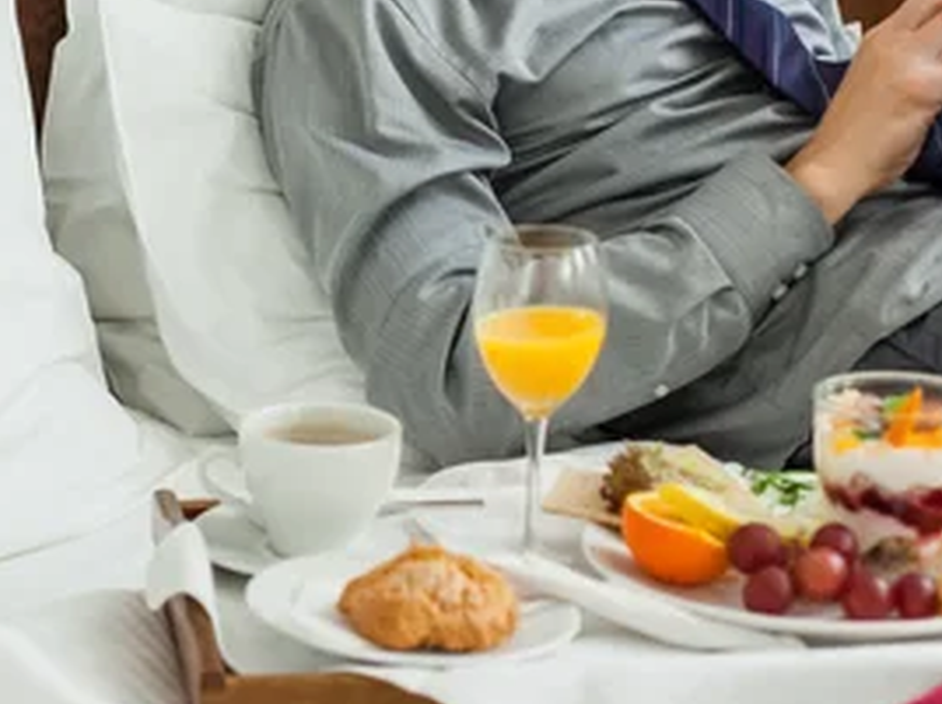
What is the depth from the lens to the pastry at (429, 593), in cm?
150.7
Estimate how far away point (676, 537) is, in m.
1.606
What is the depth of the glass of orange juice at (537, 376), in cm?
163.4
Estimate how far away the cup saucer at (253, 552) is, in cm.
166.1
